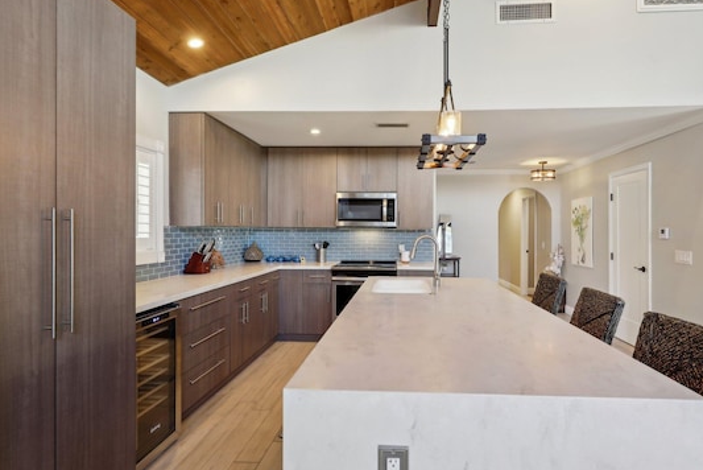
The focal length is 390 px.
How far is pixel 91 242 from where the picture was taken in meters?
1.74

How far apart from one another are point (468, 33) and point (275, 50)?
170 cm

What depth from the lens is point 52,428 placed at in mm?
1559

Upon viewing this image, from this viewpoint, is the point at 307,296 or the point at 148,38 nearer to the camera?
the point at 148,38

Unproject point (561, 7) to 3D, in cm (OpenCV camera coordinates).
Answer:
(179, -194, 318)

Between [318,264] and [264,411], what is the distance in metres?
2.11

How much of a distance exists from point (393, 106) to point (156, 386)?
8.80ft

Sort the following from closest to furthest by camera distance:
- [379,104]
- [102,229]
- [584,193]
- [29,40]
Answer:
[29,40]
[102,229]
[379,104]
[584,193]

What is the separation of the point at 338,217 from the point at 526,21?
9.20 ft

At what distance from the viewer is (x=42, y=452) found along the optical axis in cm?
152

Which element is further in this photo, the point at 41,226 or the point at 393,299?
the point at 393,299

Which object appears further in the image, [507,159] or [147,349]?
[507,159]

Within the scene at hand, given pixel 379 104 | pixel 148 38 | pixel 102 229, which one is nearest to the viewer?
pixel 102 229

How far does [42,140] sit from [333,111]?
2308 millimetres

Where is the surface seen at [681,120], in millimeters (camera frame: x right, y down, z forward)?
(3087, -1068, 3443)

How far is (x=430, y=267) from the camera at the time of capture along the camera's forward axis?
464 centimetres

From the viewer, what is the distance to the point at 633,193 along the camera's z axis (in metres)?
4.41

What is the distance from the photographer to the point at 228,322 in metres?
3.39

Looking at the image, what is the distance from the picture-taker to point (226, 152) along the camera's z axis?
13.2 ft

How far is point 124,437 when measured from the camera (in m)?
1.98

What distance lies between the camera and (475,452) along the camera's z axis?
1009 millimetres

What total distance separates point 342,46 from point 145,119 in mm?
1756

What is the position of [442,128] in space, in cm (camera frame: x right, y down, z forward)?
(54, -62, 225)
